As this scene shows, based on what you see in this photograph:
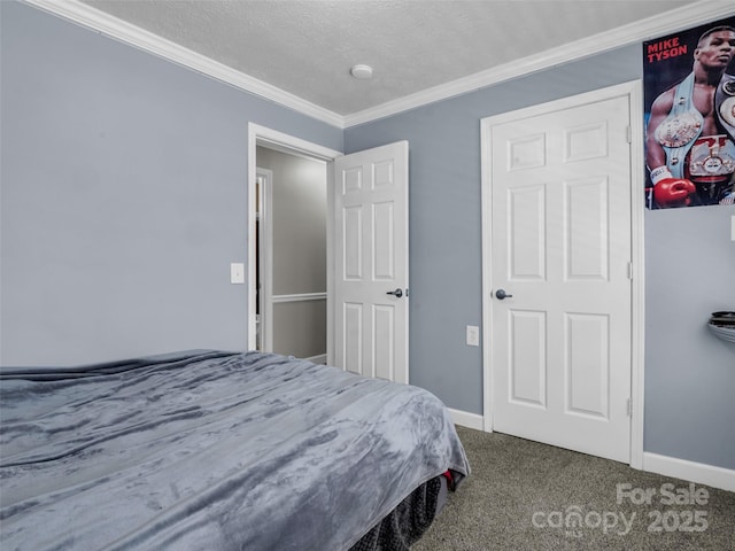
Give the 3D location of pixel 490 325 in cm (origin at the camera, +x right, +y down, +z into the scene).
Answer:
(85, 35, 273)

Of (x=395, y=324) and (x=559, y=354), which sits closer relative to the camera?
(x=559, y=354)

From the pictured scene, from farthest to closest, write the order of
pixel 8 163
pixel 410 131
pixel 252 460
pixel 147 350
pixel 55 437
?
1. pixel 410 131
2. pixel 147 350
3. pixel 8 163
4. pixel 55 437
5. pixel 252 460

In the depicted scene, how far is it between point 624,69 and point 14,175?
3.19 metres

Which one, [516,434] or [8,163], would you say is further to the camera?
[516,434]

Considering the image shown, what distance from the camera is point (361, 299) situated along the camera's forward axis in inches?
129

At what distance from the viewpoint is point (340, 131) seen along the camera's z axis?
11.6ft

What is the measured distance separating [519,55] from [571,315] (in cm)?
166

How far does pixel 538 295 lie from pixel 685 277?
2.45 ft

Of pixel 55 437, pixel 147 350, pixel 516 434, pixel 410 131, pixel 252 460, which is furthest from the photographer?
pixel 410 131

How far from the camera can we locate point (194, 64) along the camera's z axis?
2.47 metres

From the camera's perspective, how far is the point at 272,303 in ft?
14.0

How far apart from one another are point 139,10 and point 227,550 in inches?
97.5

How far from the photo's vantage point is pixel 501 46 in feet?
7.84

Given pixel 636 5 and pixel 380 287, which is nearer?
pixel 636 5

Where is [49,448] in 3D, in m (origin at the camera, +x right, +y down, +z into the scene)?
(-0.88, 0.48, 1.09)

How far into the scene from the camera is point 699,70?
2025 mm

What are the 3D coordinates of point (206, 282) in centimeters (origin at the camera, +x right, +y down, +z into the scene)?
(-103, 5, 253)

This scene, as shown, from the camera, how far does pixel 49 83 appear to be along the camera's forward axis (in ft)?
6.33

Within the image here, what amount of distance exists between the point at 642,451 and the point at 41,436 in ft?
8.99

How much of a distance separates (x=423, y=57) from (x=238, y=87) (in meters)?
1.26

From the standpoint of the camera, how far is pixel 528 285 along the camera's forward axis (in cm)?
258

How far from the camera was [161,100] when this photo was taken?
7.66 ft
